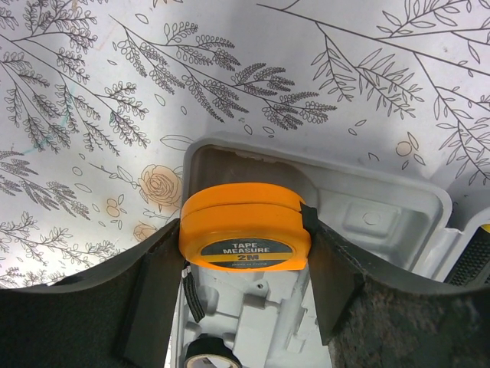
Suppose a radar at the camera lens pinged once. Would the echo off the round orange tape measure arrive before the echo off the black tape roll?
yes
Suppose a person claims the round orange tape measure is closer to the lens than the black tape roll. Is that person wrong or right?
right
Cutting away the image from the top down, is the black tape roll gone before the round orange tape measure?
no
